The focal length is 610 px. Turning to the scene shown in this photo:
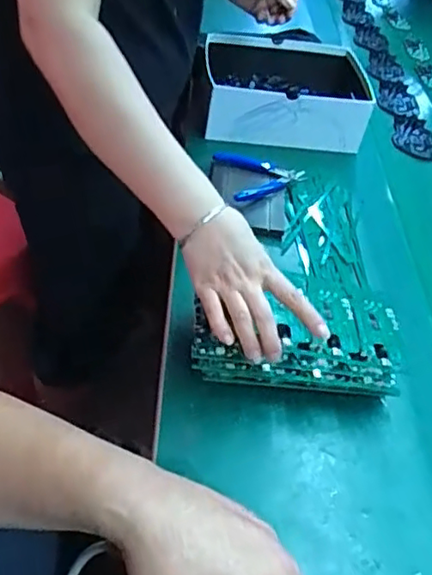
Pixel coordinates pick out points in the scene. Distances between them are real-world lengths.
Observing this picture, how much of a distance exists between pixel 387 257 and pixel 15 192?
2.167ft

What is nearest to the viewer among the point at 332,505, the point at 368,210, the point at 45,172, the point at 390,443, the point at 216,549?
the point at 216,549

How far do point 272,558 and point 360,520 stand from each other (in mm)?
181

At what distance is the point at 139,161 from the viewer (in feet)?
1.878

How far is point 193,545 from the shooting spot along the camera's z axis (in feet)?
1.174

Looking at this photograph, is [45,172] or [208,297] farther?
[45,172]

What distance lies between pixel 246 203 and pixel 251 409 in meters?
0.298

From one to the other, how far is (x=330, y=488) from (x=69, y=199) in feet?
2.396

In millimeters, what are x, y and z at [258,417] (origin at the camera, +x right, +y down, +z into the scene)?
(40, 123, 596)

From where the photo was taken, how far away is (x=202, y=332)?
60.2 cm

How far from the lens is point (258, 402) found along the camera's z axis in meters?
0.608

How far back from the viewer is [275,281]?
0.560 meters

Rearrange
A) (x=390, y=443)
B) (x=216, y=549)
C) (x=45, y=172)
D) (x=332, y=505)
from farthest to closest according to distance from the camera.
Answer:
(x=45, y=172) > (x=390, y=443) > (x=332, y=505) > (x=216, y=549)

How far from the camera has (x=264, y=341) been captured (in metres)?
0.558

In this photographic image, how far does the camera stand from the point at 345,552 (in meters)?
0.514

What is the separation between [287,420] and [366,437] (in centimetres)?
7.6

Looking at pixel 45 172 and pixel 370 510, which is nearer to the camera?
pixel 370 510

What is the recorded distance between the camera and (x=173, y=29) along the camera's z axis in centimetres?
74.9

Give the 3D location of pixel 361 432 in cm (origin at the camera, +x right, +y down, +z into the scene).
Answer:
(13.7, 13.8, 60.5)

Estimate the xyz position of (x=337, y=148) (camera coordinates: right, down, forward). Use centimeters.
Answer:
(18.5, -21.4, 94.4)

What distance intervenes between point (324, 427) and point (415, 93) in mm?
792

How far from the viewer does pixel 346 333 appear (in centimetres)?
60.1

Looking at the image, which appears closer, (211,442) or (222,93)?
(211,442)
